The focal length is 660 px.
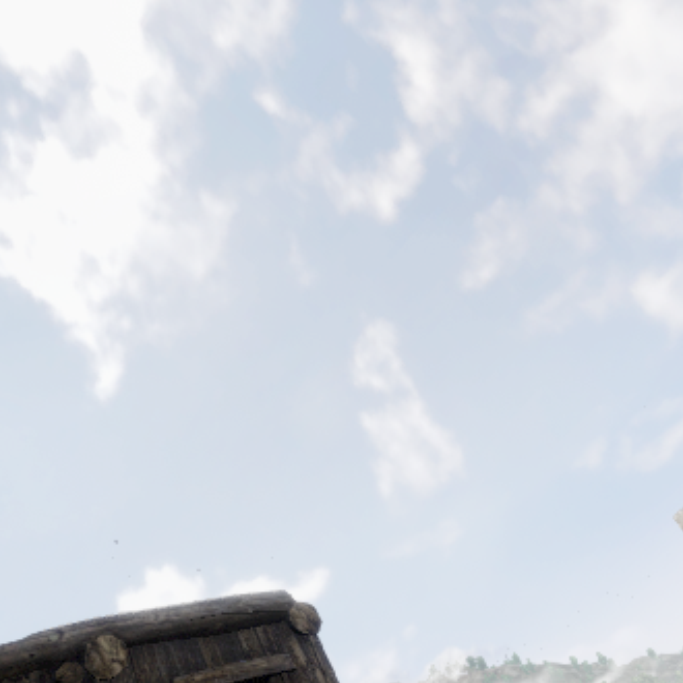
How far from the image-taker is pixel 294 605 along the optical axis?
7.57 metres

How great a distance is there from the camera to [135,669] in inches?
250

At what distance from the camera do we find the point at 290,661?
6943 millimetres

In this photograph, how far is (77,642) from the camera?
20.8 ft

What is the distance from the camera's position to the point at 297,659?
279 inches

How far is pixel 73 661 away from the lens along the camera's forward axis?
6224mm

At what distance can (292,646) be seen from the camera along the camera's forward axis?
721 cm

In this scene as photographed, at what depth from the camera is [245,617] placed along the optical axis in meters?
7.24
